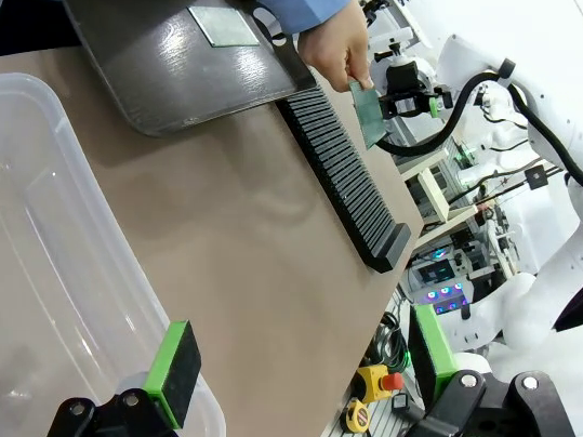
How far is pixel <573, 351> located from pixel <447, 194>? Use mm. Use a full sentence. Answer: Pixel <573, 351> and pixel <447, 194> sit about 1411 mm from each other.
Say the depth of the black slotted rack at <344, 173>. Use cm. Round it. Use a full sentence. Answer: Relative to the camera, the black slotted rack at <344, 173> sits at a depth of 77 cm.
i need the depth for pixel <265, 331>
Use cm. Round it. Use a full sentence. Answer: Along the camera's viewing axis, pixel <265, 331> is 48 cm out.
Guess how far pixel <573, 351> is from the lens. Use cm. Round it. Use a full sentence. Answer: Measured from the camera, pixel <573, 351> is 198 cm away.
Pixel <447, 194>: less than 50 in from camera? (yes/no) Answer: no
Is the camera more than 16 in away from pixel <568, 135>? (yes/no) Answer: yes
